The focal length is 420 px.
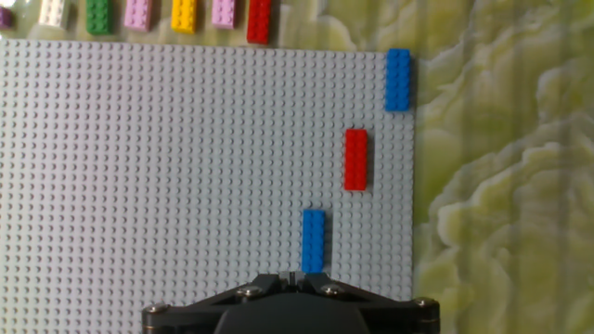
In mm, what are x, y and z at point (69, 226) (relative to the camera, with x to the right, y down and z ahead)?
(-176, 48, 321)

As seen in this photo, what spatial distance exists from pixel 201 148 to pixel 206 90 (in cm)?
4.6

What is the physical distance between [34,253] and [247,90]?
0.671 feet

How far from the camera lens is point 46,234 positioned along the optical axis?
322 millimetres

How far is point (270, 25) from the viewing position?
0.335 meters

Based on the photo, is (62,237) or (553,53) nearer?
(62,237)

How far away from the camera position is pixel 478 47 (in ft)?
1.115

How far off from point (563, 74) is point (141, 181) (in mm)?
348

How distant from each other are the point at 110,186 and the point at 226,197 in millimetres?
90

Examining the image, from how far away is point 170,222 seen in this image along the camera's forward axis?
0.325 m

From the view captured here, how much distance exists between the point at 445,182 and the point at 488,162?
0.124 feet

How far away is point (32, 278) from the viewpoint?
31.9 centimetres

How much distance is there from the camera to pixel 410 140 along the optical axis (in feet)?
1.092

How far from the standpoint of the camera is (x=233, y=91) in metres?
0.330

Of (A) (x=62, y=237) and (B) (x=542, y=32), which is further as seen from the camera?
(B) (x=542, y=32)

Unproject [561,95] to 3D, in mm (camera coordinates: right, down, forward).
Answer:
(212, -55, 341)

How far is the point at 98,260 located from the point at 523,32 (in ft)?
1.249

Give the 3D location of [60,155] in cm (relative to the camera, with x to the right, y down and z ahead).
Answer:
(-18.3, -0.6, 32.3)

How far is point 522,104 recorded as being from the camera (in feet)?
1.114

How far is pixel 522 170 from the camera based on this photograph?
338 millimetres
